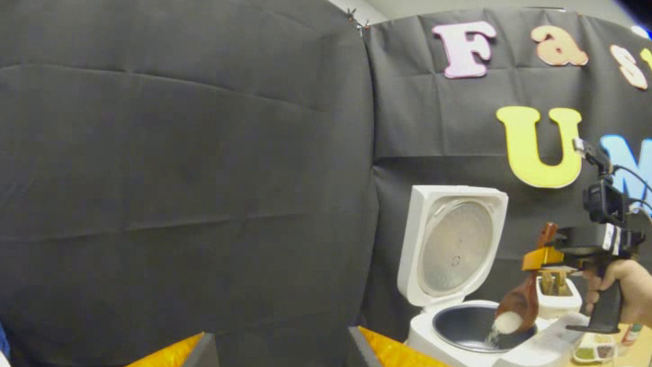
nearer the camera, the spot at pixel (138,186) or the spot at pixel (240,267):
the spot at pixel (138,186)
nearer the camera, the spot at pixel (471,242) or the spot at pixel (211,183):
the spot at pixel (471,242)
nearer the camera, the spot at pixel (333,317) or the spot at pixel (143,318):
the spot at pixel (143,318)
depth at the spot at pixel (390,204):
118 centimetres
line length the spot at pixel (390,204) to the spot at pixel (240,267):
69 centimetres
